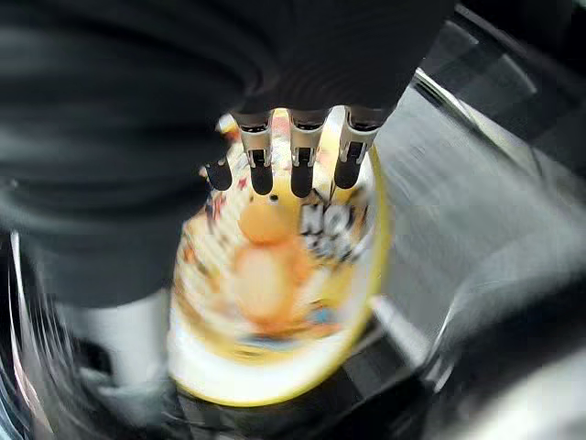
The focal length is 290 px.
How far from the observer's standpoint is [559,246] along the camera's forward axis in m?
0.168

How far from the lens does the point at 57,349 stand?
6.33 inches

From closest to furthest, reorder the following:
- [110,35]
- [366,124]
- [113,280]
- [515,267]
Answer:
[110,35]
[113,280]
[366,124]
[515,267]

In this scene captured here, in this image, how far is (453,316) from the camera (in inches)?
7.31

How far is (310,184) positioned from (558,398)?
14.5 cm

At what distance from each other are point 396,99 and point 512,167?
153mm

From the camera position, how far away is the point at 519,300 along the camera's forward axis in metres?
0.167

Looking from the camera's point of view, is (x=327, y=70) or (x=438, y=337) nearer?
(x=327, y=70)

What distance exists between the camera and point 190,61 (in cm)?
4.6

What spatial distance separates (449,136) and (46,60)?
0.237m

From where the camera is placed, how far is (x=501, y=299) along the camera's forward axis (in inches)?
6.83

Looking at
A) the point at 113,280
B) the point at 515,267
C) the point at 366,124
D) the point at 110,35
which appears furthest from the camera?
the point at 515,267

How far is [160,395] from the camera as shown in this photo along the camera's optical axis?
150 mm

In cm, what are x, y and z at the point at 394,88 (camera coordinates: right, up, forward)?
(3.4, 4.3, 8.4)

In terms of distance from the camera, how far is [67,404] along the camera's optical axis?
5.43 inches

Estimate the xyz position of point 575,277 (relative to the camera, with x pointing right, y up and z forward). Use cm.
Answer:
(16.2, -2.3, 15.6)

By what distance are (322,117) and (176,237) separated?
0.077 m

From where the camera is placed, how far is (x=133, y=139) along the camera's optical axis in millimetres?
48

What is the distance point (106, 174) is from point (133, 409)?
5.41 inches

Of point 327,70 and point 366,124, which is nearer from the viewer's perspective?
point 327,70

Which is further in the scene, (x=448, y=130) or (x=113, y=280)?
(x=448, y=130)

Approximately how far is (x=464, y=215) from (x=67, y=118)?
0.748ft

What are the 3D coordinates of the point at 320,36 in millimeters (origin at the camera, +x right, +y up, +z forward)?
(9, 42, 61)
